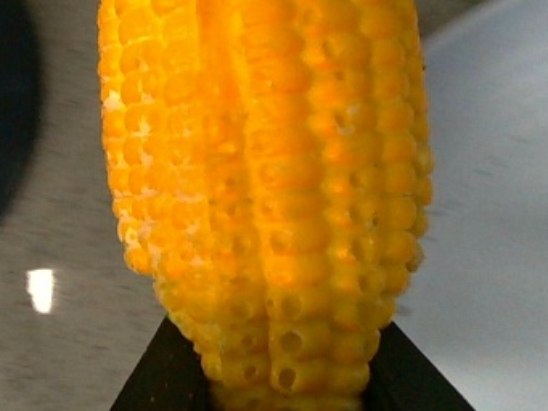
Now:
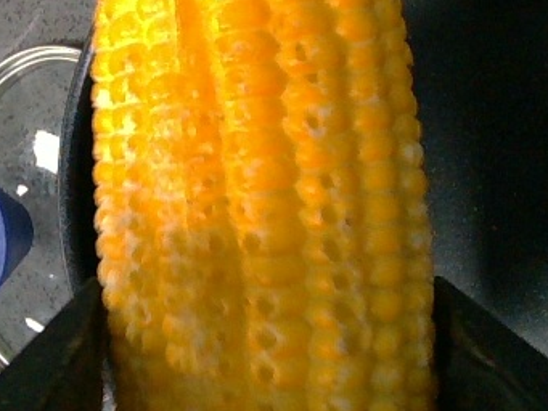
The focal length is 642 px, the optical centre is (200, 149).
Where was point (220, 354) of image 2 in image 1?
moved
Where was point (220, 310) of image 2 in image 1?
moved
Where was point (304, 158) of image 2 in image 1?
moved
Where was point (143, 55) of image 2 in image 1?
moved
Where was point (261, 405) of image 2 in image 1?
moved
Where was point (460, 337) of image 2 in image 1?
on the gripper
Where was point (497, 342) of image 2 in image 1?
on the gripper
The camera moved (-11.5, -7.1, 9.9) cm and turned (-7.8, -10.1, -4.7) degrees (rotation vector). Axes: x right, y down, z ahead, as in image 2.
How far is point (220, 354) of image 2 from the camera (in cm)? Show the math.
In image 1: it moved, so can't triangulate
Depth by eye: about 7.7 cm
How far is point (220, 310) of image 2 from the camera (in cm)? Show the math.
In image 1: it moved, so can't triangulate
Depth by eye: about 7.8 cm
